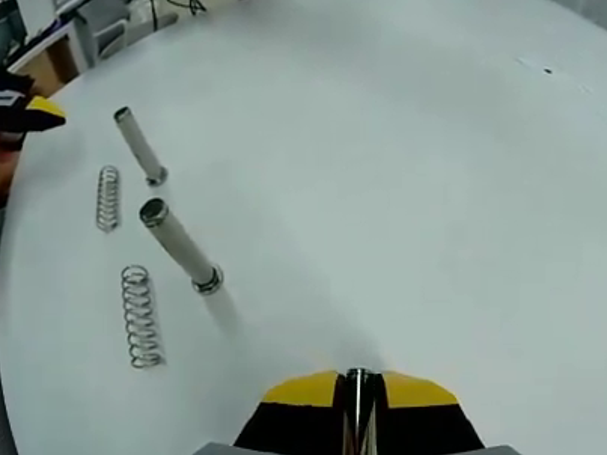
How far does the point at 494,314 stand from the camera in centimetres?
12.4

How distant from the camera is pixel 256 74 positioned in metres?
0.274

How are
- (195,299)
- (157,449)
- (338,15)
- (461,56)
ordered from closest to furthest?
(157,449) → (195,299) → (461,56) → (338,15)

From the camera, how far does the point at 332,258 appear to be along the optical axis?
0.153 m

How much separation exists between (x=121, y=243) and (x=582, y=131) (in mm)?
367

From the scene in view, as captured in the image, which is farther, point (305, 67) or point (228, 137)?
point (305, 67)

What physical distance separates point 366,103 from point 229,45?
8.43 inches

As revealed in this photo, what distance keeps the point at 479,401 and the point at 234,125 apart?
229 mm

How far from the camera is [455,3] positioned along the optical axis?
40.0 cm

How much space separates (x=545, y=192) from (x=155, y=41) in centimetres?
54.4

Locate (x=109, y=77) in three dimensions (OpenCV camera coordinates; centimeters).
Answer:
(-28.5, -21.2, 36.0)

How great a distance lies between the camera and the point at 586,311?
0.112m

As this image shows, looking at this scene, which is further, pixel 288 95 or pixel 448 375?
pixel 288 95

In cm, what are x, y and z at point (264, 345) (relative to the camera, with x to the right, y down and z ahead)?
(-1.8, 5.1, 13.3)

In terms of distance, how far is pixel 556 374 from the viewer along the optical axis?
10.0 cm

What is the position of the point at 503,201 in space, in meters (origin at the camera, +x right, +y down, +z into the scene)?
(0.115, -0.016, 0.159)

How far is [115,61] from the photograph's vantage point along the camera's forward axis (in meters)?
0.403

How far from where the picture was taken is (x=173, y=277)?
0.159 m

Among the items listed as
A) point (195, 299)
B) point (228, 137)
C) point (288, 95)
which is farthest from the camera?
point (288, 95)

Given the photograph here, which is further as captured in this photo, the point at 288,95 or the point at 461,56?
the point at 461,56

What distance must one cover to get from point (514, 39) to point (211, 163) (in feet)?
1.353

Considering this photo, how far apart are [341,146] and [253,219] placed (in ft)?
0.240

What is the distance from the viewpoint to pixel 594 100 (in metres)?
0.223
